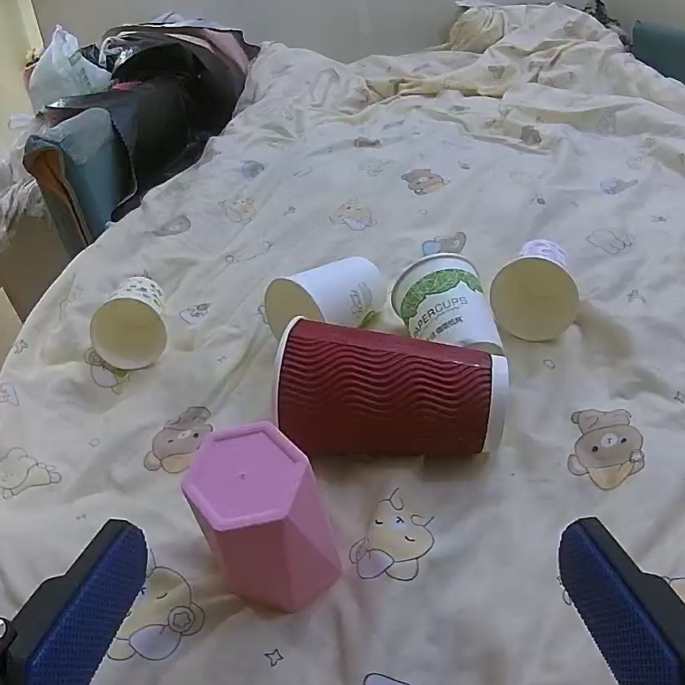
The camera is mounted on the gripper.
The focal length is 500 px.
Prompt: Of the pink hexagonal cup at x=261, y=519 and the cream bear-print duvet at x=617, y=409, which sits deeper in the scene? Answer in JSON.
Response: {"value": "cream bear-print duvet"}

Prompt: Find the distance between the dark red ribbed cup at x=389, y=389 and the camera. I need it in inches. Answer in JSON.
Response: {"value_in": 10.8}

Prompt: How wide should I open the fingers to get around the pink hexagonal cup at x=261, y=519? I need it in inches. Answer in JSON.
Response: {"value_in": 2.0}

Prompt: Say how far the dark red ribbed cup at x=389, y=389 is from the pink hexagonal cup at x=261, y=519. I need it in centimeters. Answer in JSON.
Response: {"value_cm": 11.6}

